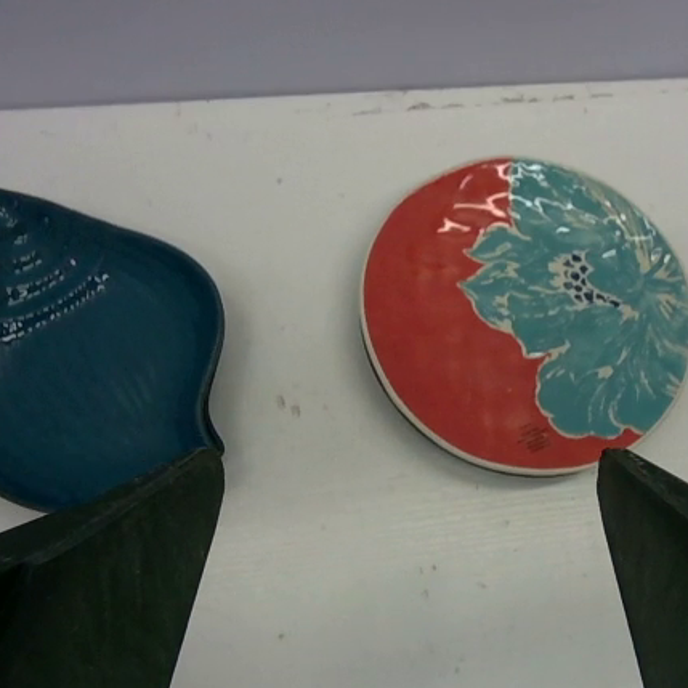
[request] How far does the blue shell dish at (x=60, y=353) sit from the gripper fingertips?
[reply] 28 centimetres
[request] Figure out whether the red plate at (x=445, y=321) lies left or right of the hand.
[reply] Right
[request] 29 centimetres forward along the gripper axis — would that still leave it short of the red plate at (x=445, y=321)?
[reply] No
